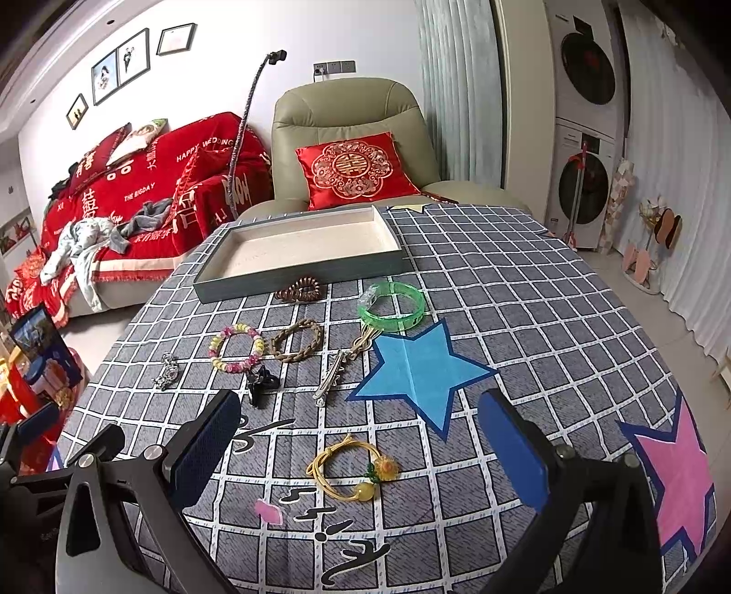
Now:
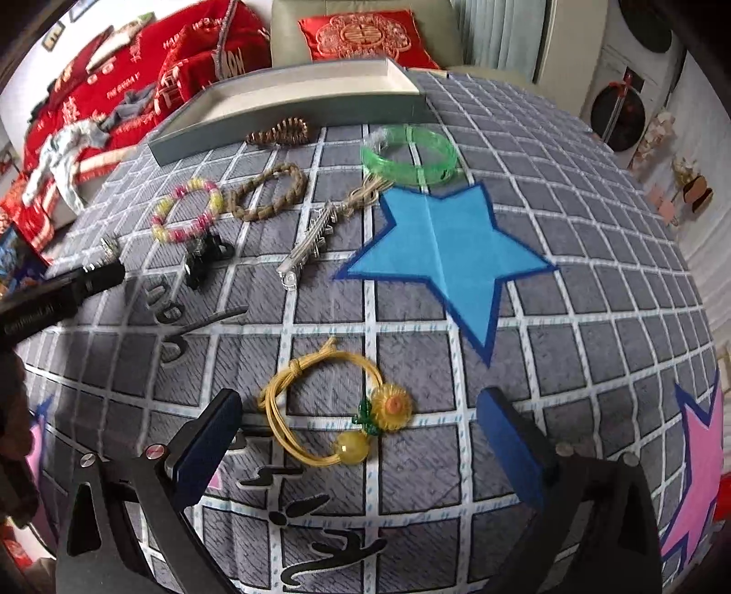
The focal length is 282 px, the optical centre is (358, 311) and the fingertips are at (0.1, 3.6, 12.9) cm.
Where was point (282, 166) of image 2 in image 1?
[304, 321]
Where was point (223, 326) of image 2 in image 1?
[278, 430]
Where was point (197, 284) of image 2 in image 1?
[256, 403]
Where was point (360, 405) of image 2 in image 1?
[367, 467]
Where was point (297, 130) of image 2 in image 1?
[311, 289]
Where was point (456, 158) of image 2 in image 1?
[426, 303]
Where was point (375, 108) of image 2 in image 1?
[366, 266]
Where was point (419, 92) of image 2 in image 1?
[399, 247]
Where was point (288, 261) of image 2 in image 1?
[319, 392]
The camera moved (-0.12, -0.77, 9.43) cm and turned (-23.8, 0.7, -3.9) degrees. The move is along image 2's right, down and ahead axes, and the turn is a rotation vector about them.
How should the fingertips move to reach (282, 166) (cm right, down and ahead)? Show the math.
In image 1: (304, 321)
Lens distortion: too large to triangulate
Estimated depth ≈ 18.4 cm
Right of the camera ≈ -5.7 cm
Down from the camera ≈ -10.8 cm
Offset = (right, down, depth) − fingertips = (-5.7, -10.8, 18.4) − (0.1, 3.6, 12.9) = (-5.8, -14.4, 5.5) cm
Would closing now pinch that exact spot? no
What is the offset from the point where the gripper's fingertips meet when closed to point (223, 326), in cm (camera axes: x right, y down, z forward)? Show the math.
In image 1: (278, 430)
Lens distortion: small
Corrected for the turn = (278, 430) rotated by (23.8, -0.7, 3.9) degrees = (277, 301)
Shift in x = 277 − 223 = 54 px
Pixels from centre = 277 − 358 = -81 px
Depth = (focal length × move right − pixels from centre × move ahead) ÷ shift = (282 × (-0.12) − (-81) × 9.43) ÷ 54 = (-33.84 − (-763.83)) ÷ 54 = 729.99 ÷ 54 = 13.5 cm
Right of the camera ≈ -7.0 cm
Down from the camera ≈ 0.8 cm
Offset = (right, down, depth) − fingertips = (-7.0, 0.8, 13.5) − (0.1, 3.6, 12.9) = (-7.1, -2.8, 0.6) cm
Would closing now pinch that exact spot? no
